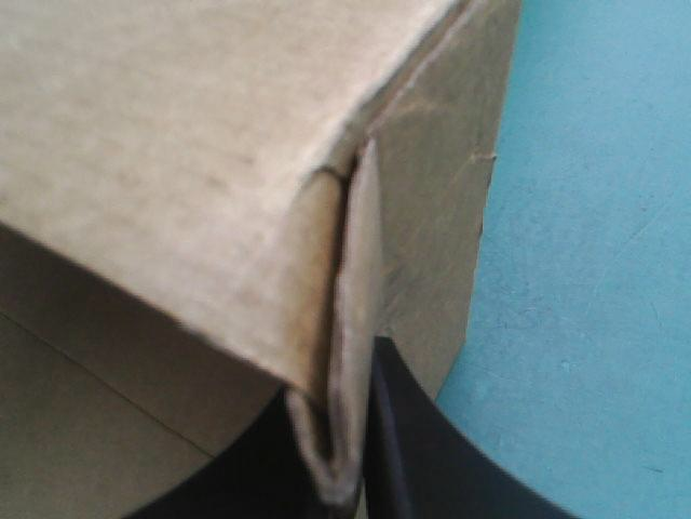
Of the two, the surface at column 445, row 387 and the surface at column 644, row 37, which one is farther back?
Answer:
The surface at column 644, row 37 is farther.
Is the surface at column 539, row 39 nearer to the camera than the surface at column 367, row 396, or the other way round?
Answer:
I'd say the surface at column 367, row 396.
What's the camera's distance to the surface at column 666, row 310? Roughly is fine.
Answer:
Somewhere near 9 in.
